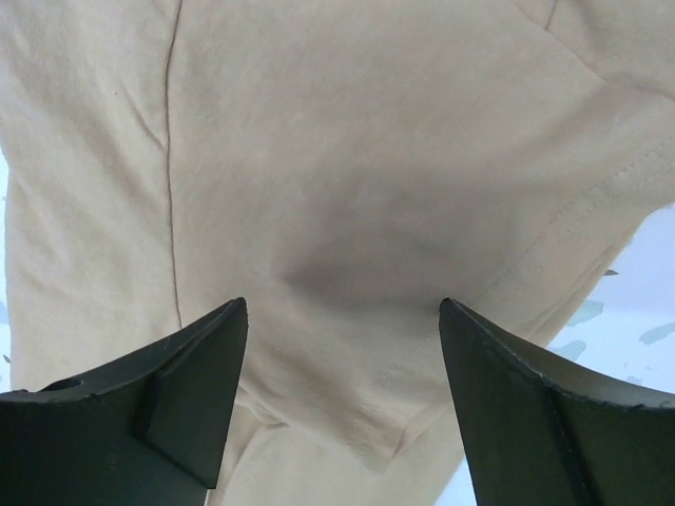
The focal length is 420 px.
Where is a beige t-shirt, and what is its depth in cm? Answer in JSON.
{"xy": [343, 163], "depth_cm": 15.4}
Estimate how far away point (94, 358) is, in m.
0.204
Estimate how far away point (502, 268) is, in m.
0.161
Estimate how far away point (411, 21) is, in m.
0.134
